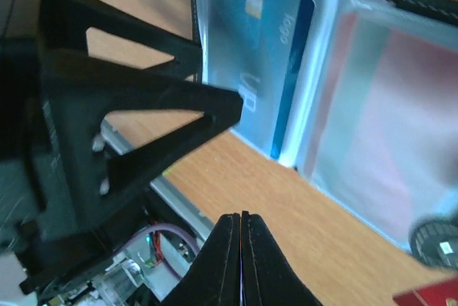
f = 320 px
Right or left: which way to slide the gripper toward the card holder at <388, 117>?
right
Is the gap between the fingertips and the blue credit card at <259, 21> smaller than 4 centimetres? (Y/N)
N
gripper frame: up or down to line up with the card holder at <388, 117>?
up
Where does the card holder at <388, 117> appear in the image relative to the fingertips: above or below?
above
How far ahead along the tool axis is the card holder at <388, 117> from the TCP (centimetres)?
2.9
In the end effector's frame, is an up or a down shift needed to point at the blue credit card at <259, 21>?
up
